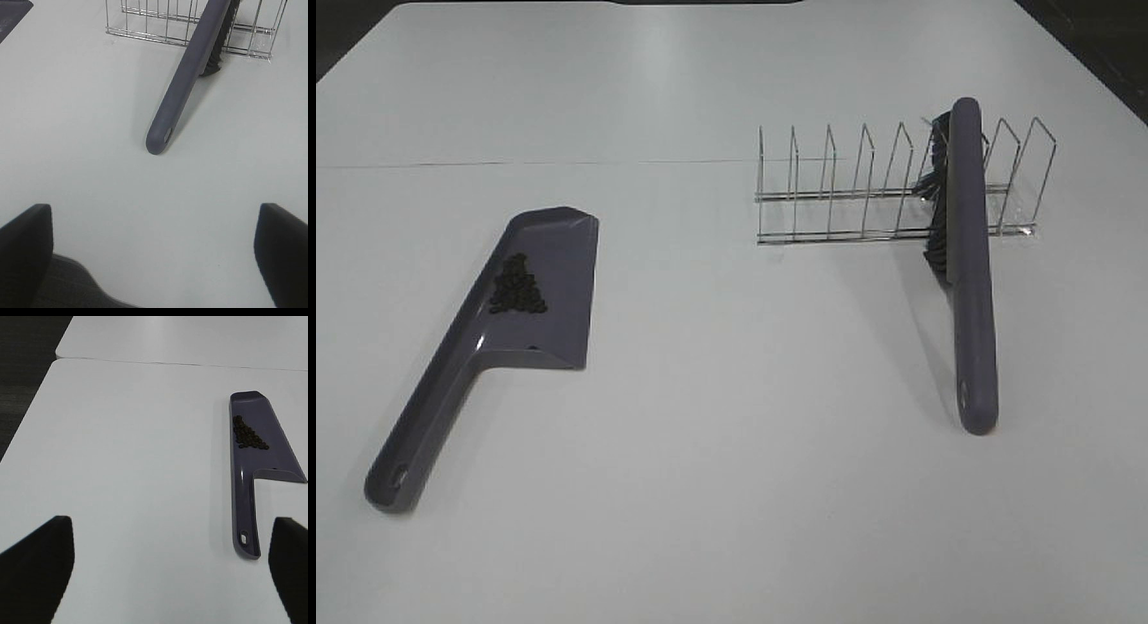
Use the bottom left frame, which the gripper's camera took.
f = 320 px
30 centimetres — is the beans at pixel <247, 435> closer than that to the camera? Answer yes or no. No.
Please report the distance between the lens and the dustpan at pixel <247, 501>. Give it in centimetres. Approx. 42.4 centimetres.
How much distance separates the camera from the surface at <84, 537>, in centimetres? Approx. 40.5 centimetres.
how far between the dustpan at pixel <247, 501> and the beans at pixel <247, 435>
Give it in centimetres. Approx. 13.1 centimetres.
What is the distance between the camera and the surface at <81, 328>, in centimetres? Approx. 71.8 centimetres.
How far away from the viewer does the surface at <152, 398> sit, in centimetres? Approx. 57.2 centimetres.
